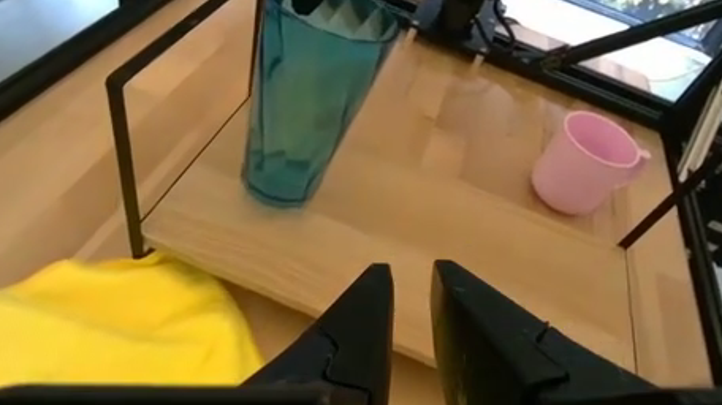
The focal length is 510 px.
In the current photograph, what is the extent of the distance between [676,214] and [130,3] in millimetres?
737

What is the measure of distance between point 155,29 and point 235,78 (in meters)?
0.128

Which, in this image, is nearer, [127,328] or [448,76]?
[127,328]

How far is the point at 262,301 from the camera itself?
415 mm

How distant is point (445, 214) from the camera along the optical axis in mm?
479

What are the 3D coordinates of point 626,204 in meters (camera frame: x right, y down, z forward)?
(0.325, 0.003, 0.632)

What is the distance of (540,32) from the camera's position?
84.3 centimetres

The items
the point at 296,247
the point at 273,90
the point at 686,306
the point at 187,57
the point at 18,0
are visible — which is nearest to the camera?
the point at 273,90

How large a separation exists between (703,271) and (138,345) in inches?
23.03

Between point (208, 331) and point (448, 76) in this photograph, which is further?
point (448, 76)

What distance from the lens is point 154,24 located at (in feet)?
2.072

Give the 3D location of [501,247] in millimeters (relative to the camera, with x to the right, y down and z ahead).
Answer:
(127, 41, 469)

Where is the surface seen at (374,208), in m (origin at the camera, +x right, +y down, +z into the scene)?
(0.012, 0.005, 0.461)

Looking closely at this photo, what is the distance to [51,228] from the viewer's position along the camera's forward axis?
16.15 inches

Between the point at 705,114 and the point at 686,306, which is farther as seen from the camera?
the point at 705,114

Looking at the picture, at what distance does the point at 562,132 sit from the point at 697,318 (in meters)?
0.239

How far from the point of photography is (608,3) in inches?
120.20

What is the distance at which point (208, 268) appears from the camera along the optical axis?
1.251 feet

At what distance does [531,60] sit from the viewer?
76.9 centimetres

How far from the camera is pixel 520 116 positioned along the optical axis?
2.318 ft

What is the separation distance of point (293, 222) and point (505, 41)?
0.534m

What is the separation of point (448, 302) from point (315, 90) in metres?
0.285

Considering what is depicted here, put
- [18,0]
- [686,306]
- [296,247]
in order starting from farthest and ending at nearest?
[18,0]
[686,306]
[296,247]
